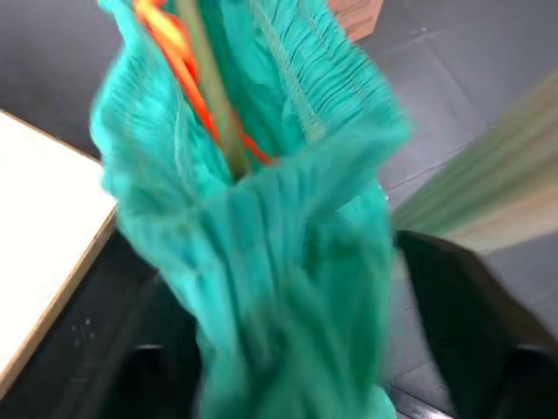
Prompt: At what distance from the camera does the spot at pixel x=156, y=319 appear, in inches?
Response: 2.5

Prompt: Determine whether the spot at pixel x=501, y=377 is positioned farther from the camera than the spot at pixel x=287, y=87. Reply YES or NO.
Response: NO

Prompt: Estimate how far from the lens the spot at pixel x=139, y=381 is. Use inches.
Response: 2.4

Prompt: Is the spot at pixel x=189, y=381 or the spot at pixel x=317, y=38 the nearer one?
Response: spot at pixel x=189, y=381

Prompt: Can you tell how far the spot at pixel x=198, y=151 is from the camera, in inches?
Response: 4.2

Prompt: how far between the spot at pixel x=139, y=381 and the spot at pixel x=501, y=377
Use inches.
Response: 2.6

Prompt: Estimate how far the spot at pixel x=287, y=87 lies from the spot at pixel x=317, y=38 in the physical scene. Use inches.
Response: 0.9

